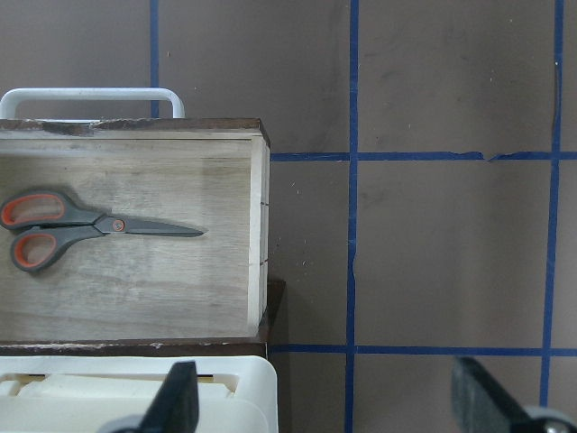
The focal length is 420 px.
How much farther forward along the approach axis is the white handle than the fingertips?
22.8 cm
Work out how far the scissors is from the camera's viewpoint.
39.9 cm
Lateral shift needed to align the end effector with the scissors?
Left by 23.8 cm
